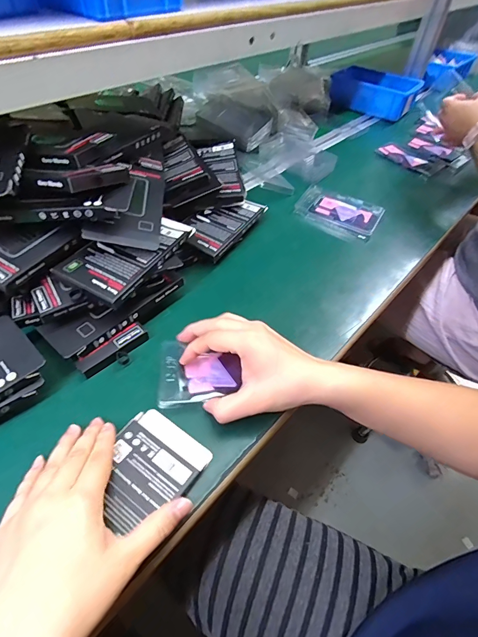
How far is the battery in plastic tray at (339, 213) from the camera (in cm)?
56.8
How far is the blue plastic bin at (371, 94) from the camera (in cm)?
90.6
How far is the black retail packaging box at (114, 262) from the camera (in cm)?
38.4
